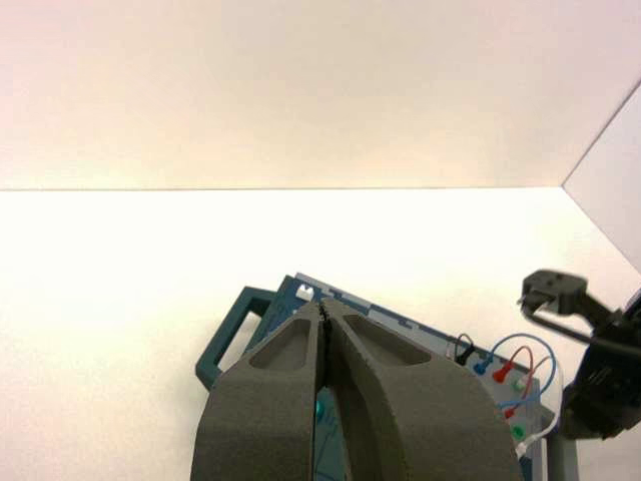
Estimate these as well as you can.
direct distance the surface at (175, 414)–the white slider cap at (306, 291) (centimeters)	20.5
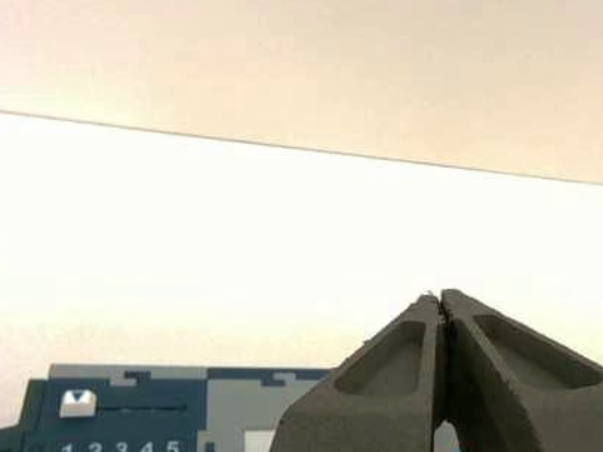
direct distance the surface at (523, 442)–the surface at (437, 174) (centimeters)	74.6
